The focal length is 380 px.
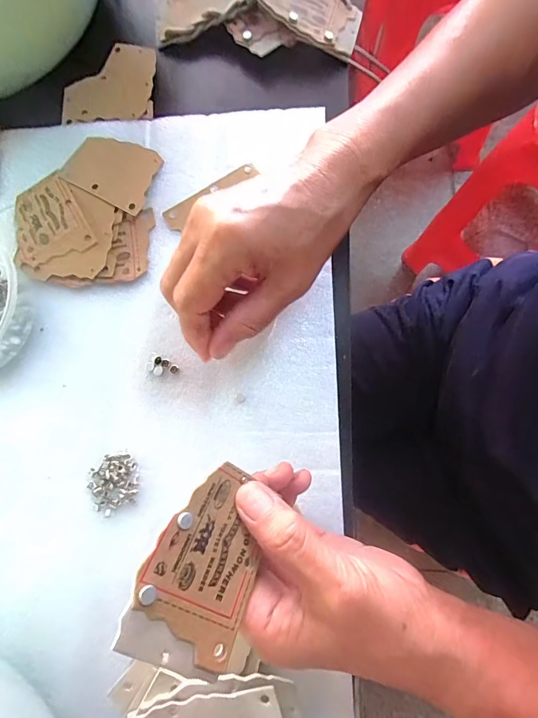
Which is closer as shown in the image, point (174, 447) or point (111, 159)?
point (174, 447)

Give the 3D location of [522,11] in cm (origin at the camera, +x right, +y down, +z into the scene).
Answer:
(14.5, -19.9, 21.9)

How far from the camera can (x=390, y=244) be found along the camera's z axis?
1.057 metres

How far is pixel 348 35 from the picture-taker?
0.310 metres

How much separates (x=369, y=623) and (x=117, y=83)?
426 millimetres

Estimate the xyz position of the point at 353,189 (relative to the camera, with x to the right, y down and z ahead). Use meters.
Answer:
(0.045, -0.090, 0.204)

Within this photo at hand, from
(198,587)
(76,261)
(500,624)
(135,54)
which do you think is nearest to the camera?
(198,587)

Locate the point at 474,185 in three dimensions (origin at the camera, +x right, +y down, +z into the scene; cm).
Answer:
(37.3, -31.4, 69.5)

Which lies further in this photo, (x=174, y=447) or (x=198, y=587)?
(x=174, y=447)

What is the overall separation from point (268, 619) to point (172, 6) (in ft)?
1.534

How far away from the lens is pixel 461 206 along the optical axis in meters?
0.760

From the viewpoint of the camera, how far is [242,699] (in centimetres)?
20.6

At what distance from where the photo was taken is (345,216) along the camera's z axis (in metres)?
0.207

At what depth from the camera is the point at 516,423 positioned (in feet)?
0.953

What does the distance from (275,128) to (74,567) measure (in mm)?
343

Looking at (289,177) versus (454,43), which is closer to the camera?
(289,177)

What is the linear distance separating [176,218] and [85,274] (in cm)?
7.9

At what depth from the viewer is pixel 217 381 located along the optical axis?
26.5 cm

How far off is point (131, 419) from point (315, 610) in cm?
16.7

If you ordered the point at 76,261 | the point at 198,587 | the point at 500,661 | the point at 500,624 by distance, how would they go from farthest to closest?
1. the point at 76,261
2. the point at 500,624
3. the point at 500,661
4. the point at 198,587

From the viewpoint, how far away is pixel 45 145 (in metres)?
0.316

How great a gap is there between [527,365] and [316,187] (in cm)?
21.4

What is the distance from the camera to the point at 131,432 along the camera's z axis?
0.874ft
